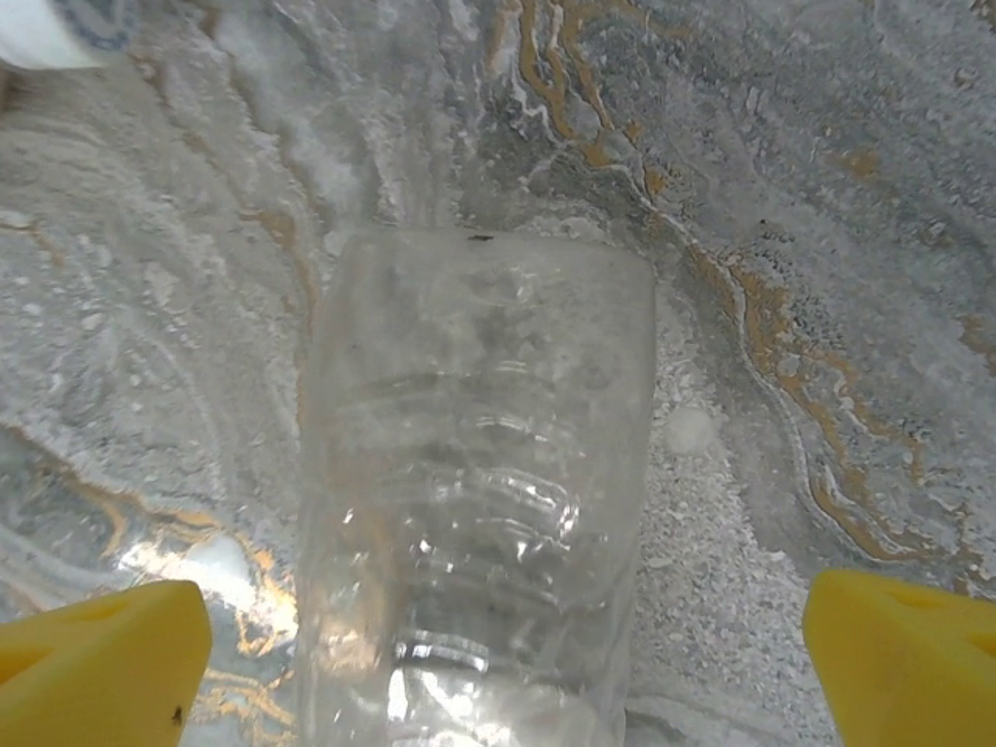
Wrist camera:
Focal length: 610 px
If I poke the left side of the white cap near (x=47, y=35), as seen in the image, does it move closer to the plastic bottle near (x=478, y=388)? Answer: yes
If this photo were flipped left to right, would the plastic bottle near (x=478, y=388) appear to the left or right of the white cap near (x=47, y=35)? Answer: left
